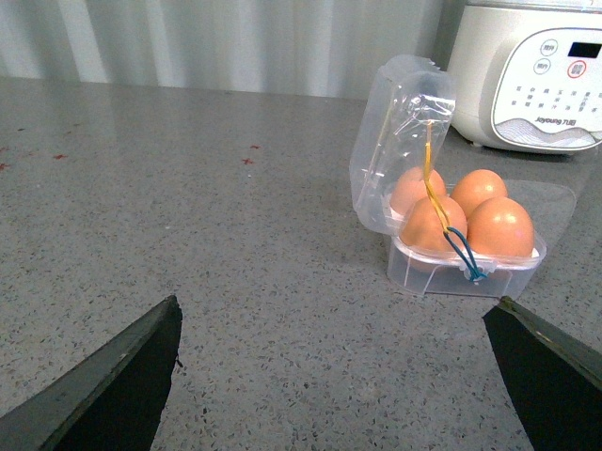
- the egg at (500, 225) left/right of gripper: right
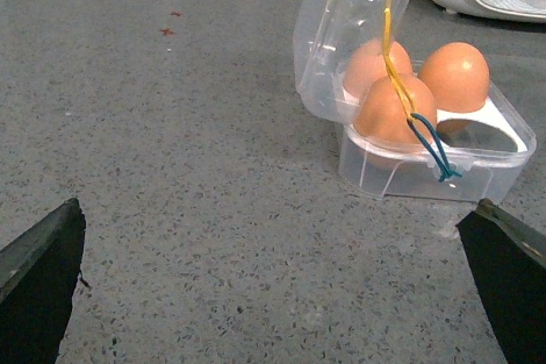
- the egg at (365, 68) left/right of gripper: right
